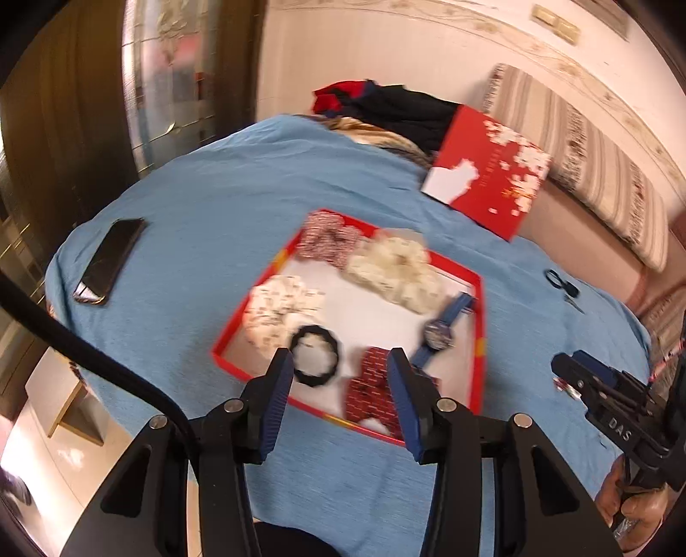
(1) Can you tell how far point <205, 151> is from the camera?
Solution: Depth: 0.483 meters.
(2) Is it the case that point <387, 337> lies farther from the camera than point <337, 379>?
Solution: yes
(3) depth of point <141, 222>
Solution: Depth: 0.309 meters.
